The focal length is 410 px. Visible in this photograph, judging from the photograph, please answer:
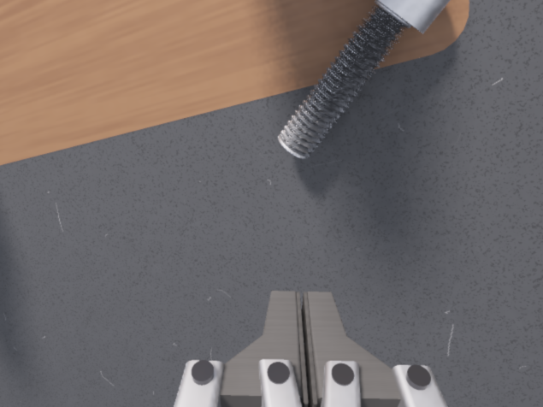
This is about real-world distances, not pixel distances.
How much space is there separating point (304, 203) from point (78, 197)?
13.2cm

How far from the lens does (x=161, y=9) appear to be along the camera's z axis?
0.574ft

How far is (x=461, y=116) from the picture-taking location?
0.16m

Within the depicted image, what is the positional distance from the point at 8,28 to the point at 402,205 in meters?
0.21

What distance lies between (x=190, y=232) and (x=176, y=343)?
8.2 cm

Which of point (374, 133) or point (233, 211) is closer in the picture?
point (374, 133)

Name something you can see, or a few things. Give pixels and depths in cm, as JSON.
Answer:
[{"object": "bolt", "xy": [399, 8], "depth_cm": 12.9}]

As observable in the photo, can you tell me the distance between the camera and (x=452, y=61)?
0.15 meters

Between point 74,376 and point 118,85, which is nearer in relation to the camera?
point 118,85

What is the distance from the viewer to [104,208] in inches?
8.99

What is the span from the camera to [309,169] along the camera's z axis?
0.608ft

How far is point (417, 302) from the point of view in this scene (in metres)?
0.20

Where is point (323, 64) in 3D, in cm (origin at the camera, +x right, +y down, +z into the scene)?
(2.1, -5.7, 16.5)

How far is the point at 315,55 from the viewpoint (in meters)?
0.17

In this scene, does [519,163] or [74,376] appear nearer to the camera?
[519,163]

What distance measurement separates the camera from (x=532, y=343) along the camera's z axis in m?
0.19

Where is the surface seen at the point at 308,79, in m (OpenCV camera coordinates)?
(0.015, -0.052, 0.169)

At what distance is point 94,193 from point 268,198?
0.335ft
